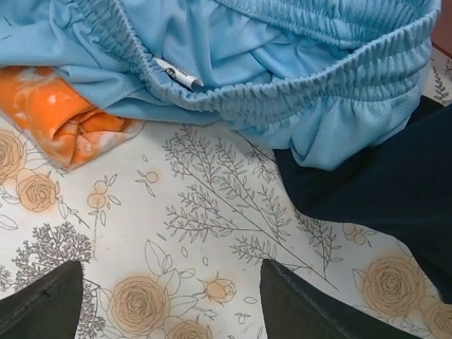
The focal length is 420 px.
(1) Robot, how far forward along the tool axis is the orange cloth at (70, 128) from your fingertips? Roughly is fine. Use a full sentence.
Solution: For the fingertips to be even with the orange cloth at (70, 128), the arm must advance 5 in.
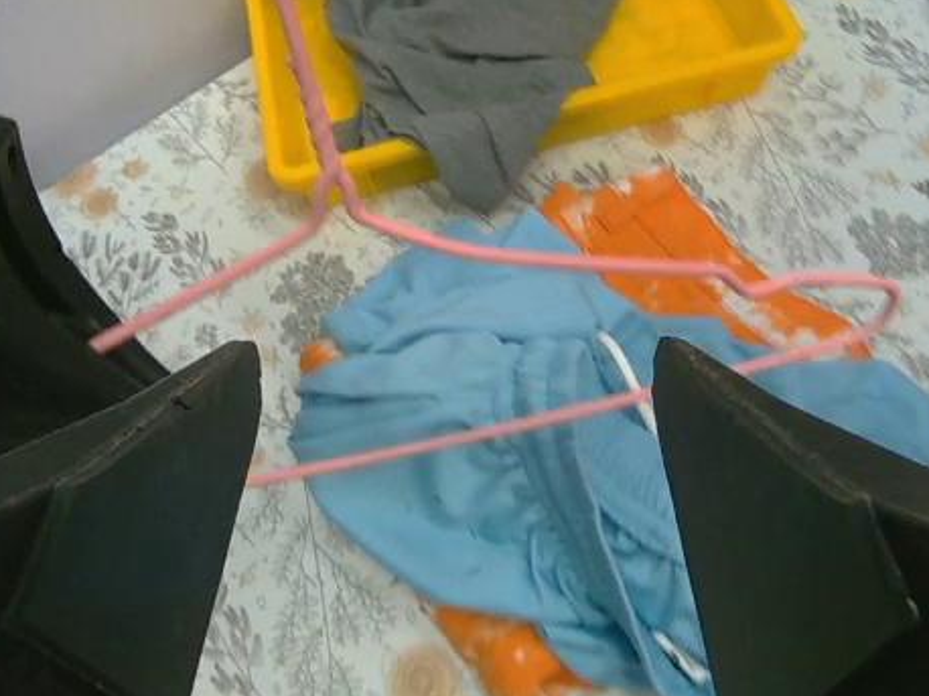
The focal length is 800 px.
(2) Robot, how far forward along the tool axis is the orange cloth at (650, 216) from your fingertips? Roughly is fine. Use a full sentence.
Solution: For the fingertips to be even with the orange cloth at (650, 216), the arm must advance 11 in.
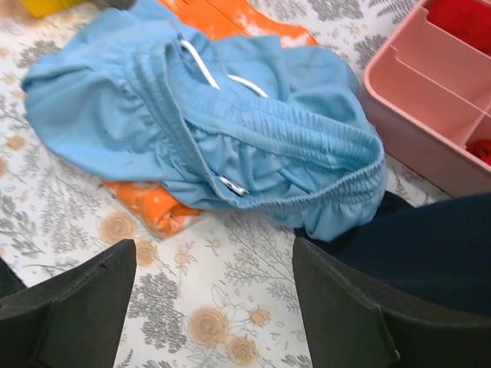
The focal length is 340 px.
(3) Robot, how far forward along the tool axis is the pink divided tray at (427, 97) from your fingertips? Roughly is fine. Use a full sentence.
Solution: For the fingertips to be even with the pink divided tray at (427, 97), the arm must advance 9 in.
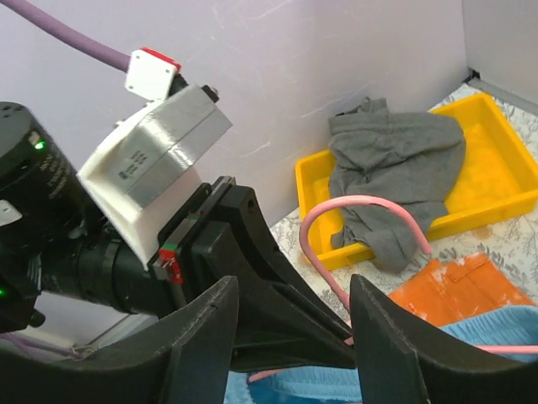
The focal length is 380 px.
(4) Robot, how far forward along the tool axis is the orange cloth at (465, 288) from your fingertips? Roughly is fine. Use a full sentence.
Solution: For the fingertips to be even with the orange cloth at (465, 288), the arm must advance 8 in.
